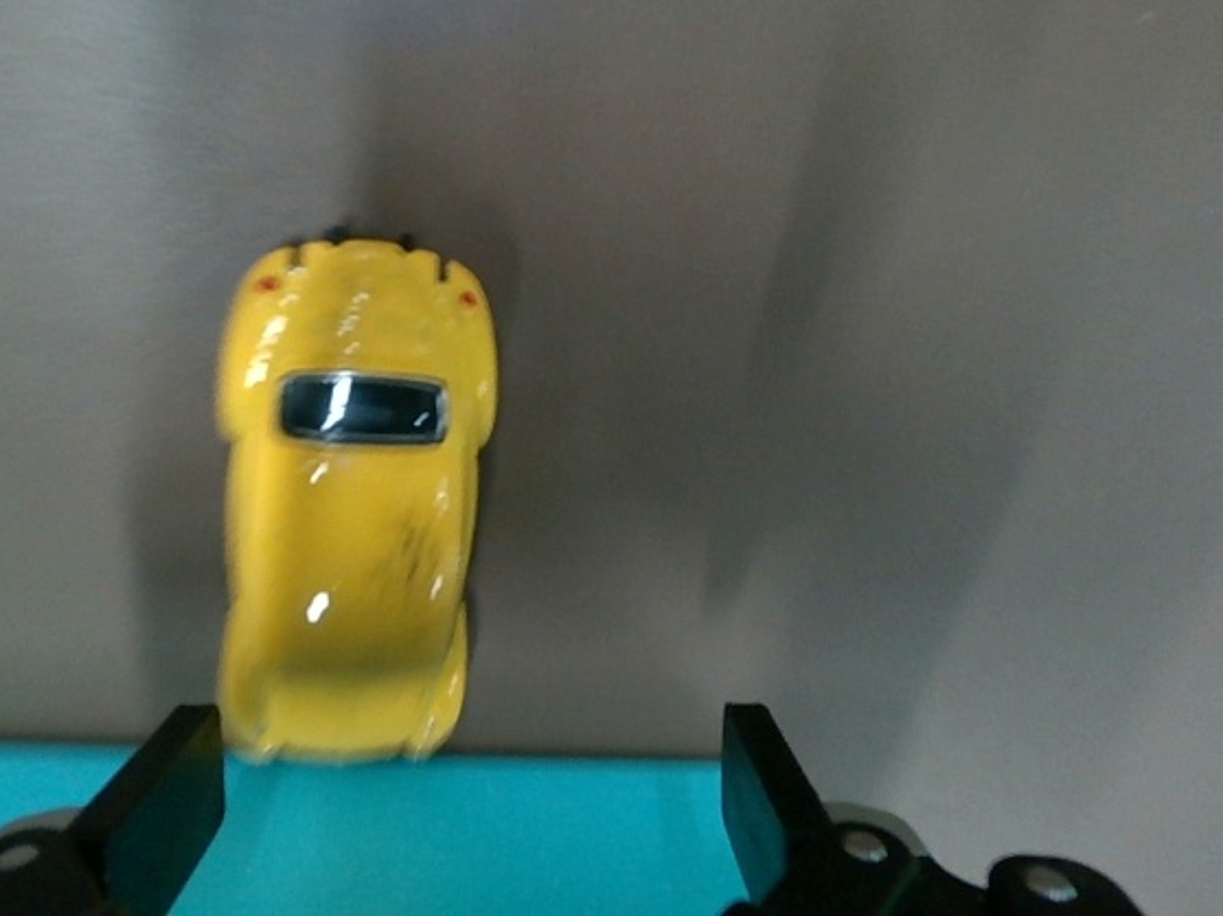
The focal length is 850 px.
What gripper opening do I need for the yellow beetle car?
4.3 centimeters.
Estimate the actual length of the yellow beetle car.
9.3 centimeters.
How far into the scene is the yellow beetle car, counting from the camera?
13.7 centimeters.
